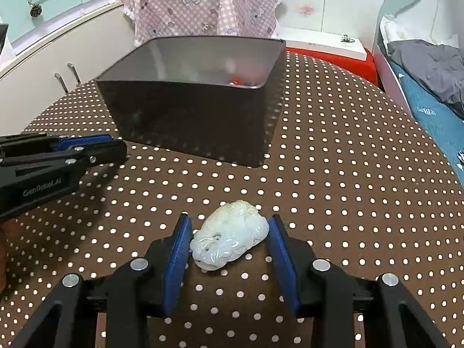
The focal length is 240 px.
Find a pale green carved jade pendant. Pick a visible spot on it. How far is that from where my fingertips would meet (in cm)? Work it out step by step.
Where the fingertips would meet: at (230, 226), depth ≈ 12.9 cm
Pale green carved jade pendant: at (227, 236), depth ≈ 11.5 cm
Ahead = object depth - fingertip depth = 11.5 - 12.9 = -1.4 cm
Right of the fingertips ≈ -0.1 cm
Down from the fingertips ≈ 0.1 cm
Distance = √(ahead² + right² + down²) = √((-1.4)² + (-0.1)² + 0.1²) = 1.4 cm
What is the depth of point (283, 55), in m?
0.18
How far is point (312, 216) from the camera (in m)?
0.14
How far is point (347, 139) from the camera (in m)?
0.19
